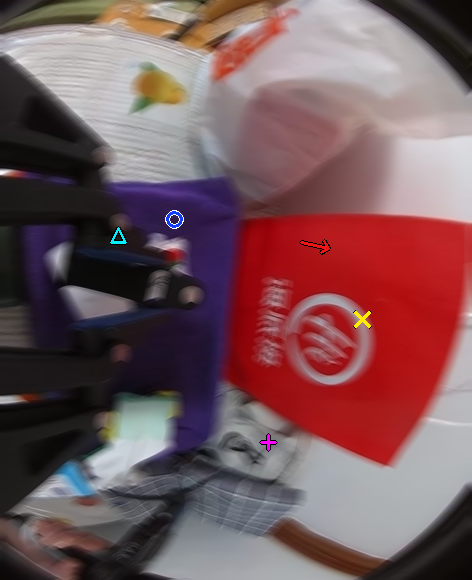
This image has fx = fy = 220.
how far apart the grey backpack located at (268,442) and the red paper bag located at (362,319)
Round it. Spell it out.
twenty-three centimetres
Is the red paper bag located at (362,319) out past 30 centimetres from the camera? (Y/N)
N
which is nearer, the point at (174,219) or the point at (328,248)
the point at (328,248)
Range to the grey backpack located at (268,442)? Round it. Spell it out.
twenty-six centimetres
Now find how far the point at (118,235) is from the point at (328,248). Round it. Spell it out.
seventeen centimetres
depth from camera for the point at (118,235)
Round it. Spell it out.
eight centimetres
